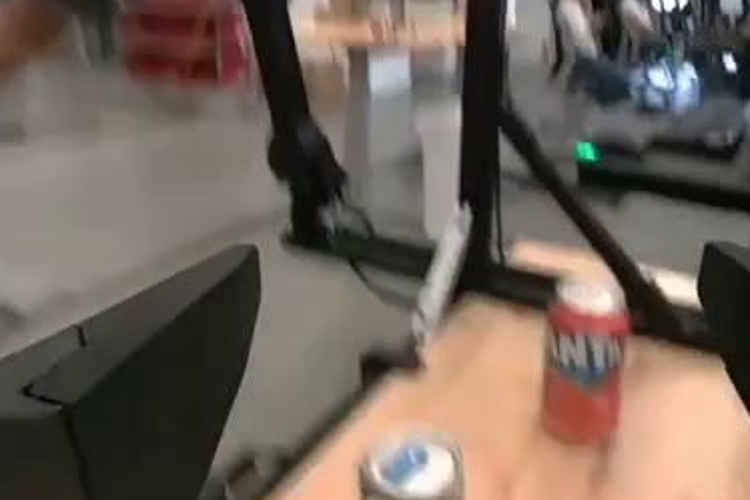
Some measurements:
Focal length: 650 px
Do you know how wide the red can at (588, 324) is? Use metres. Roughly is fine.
0.06m

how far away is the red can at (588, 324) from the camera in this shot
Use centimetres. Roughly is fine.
50cm

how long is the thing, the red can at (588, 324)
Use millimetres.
127mm

